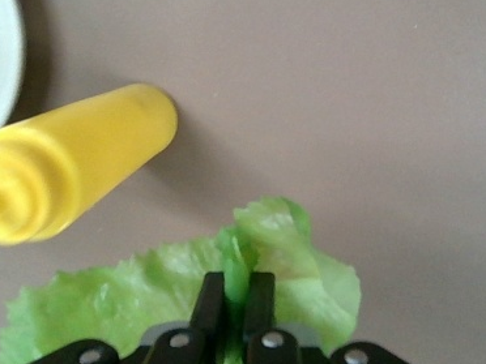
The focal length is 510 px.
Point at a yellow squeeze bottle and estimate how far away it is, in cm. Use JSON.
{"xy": [38, 171], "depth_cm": 18.5}
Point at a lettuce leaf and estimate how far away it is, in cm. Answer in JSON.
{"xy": [110, 304], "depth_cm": 14.3}
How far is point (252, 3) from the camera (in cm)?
30.5
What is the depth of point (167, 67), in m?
0.319
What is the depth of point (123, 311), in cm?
14.3
